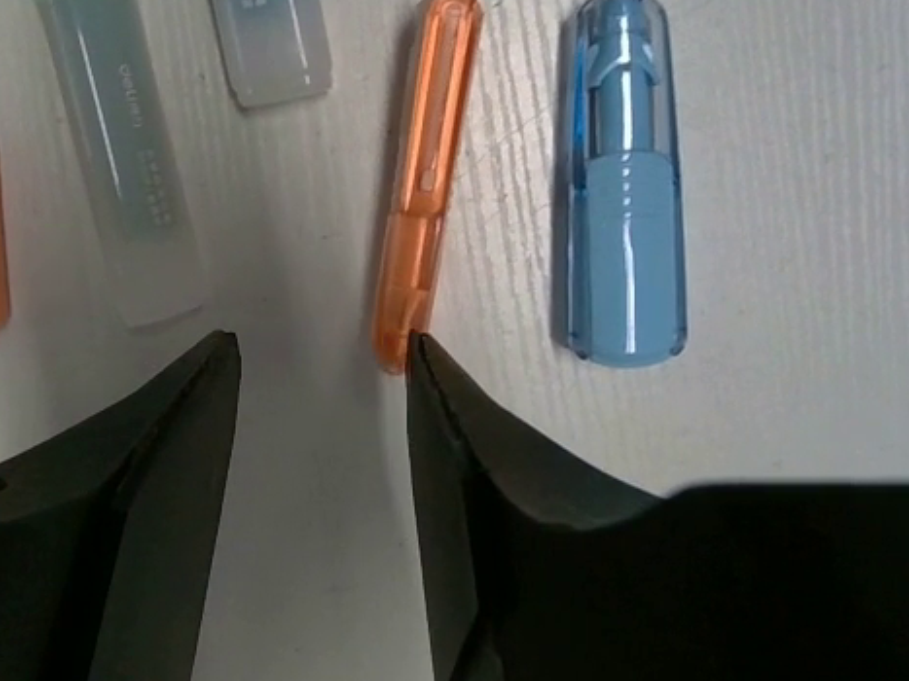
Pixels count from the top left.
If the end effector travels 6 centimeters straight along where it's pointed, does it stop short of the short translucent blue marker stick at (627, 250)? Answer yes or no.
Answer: no
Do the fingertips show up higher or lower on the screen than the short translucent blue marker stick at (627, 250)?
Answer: lower
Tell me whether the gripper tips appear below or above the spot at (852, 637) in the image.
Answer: above
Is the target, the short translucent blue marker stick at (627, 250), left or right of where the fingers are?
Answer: right
